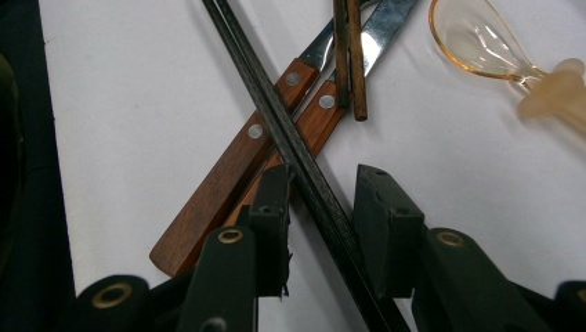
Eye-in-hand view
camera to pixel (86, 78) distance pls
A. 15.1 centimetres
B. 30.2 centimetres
A

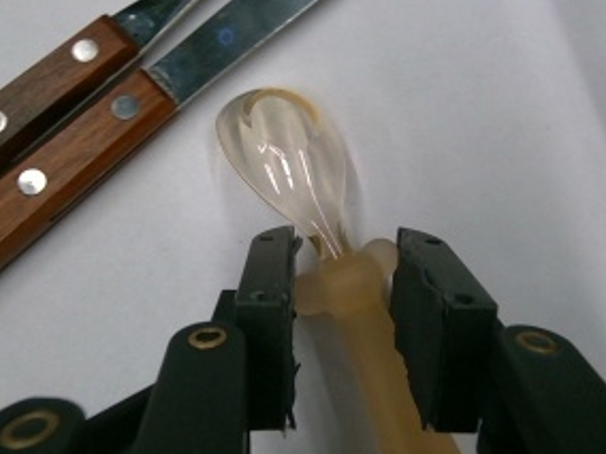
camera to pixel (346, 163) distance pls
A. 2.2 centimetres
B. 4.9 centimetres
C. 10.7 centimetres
C

